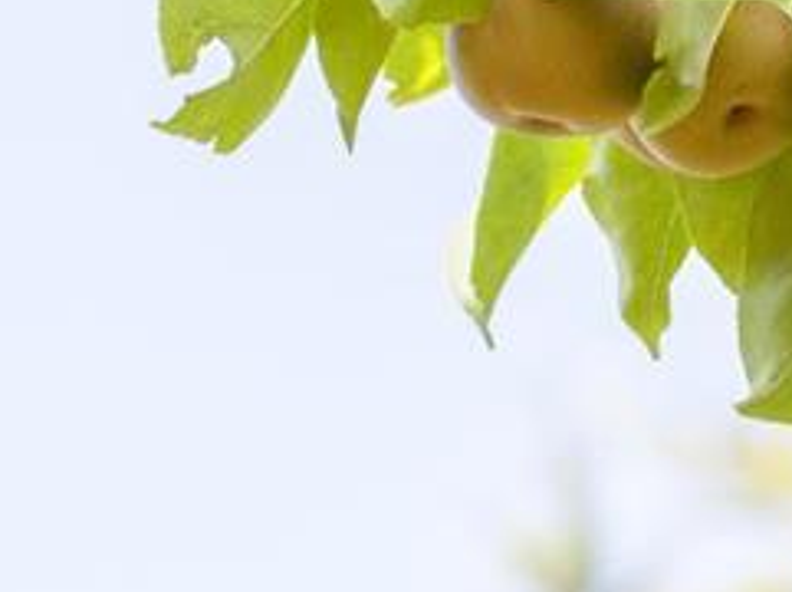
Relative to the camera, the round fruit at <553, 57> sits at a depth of 1.164m.
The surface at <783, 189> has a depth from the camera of 1.272m.
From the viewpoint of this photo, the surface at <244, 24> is 1.199m away.
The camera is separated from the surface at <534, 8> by 1.163m.
